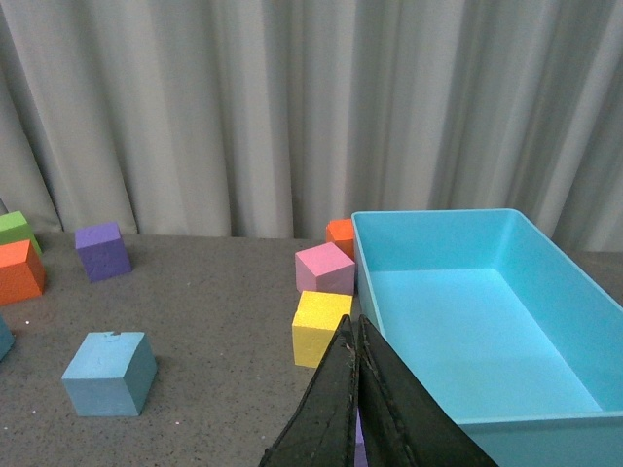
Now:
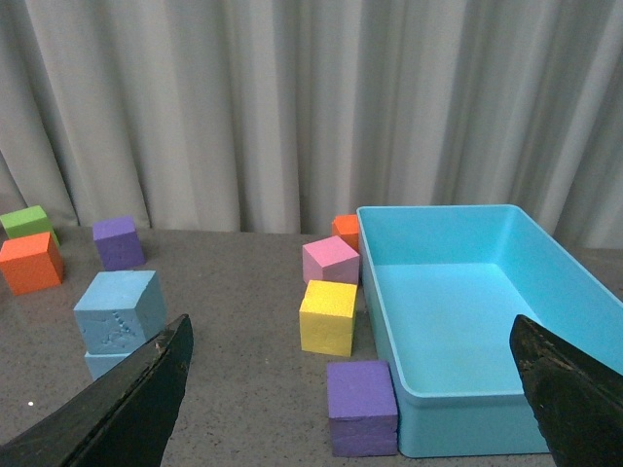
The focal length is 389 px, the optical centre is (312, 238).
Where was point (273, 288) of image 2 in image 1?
[264, 297]
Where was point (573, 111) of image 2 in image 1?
[574, 111]
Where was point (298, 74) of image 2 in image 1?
[289, 73]
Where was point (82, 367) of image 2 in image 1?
[61, 387]
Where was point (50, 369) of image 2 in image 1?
[27, 389]
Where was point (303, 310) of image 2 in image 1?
[296, 324]
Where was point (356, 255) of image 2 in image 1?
[351, 263]
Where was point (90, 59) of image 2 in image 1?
[69, 58]
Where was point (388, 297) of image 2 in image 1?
[385, 306]
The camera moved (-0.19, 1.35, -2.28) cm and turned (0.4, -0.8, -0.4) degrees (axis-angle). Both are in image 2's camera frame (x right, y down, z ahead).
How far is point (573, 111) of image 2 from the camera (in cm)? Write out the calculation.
Same point in image 1: (574, 111)
Lens distortion: small
Corrected for the turn = (574, 111) rotated by (-0.4, 0.8, 0.4) degrees = (582, 115)
Shift in x = 582 - 573 = 9 px, too small to triangulate
Estimated depth: about 58.5 cm
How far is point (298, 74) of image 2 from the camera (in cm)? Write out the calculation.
Same point in image 1: (289, 73)
Lens distortion: small
Corrected for the turn = (289, 73) rotated by (-0.4, 0.8, 0.4) degrees = (296, 76)
Shift in x = 296 - 298 = -2 px, too small to triangulate
Estimated depth: about 60.1 cm
